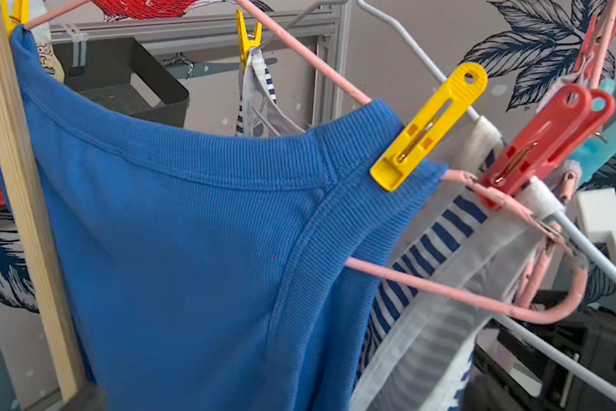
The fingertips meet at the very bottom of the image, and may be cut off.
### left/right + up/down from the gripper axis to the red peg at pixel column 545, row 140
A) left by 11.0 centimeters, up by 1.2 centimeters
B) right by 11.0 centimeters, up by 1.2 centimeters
B) right by 11.0 centimeters, up by 1.2 centimeters

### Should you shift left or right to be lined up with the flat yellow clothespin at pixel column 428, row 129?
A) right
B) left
A) right

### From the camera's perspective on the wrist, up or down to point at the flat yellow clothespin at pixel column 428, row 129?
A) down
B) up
B) up

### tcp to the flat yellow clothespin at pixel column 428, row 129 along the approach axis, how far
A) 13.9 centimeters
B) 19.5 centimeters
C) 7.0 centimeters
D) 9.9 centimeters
D) 9.9 centimeters

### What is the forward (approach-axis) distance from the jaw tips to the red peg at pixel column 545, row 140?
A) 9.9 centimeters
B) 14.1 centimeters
A) 9.9 centimeters

